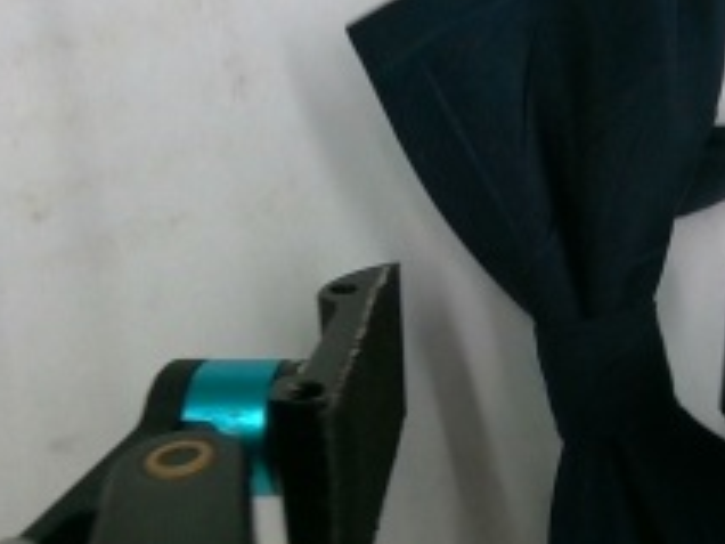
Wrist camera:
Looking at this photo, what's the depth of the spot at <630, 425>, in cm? Roughly 9.0 cm from the viewpoint.
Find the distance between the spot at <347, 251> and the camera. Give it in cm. Around 11.9 cm.
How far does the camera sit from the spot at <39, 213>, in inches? Depth: 4.9 in.
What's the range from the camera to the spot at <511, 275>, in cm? Somewhere near 9.5 cm.
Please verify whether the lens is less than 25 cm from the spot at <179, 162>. Yes.
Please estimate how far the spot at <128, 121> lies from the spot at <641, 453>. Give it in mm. My estimate is 92 mm.
